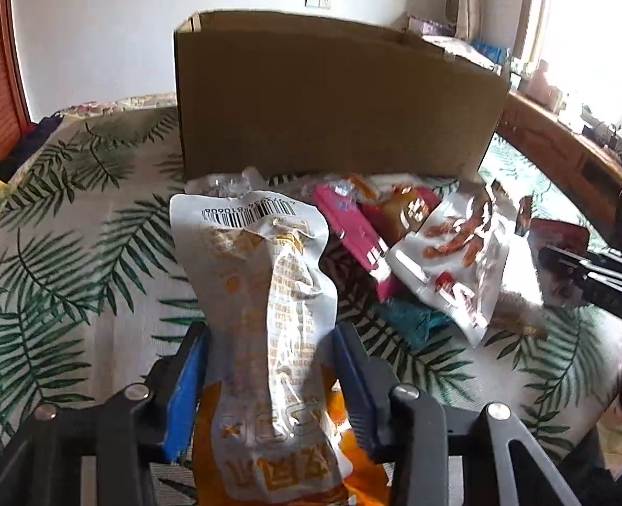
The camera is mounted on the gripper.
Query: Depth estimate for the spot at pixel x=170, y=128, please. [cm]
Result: Approx. 31.6 centimetres
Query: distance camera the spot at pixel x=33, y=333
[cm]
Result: Approx. 12.7 centimetres
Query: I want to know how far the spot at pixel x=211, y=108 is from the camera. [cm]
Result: Approx. 20.6 centimetres
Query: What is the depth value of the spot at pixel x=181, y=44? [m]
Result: Approx. 0.164 metres
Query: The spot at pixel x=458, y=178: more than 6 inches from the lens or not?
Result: Yes
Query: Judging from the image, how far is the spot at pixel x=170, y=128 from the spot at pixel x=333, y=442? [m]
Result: Approx. 0.343 metres
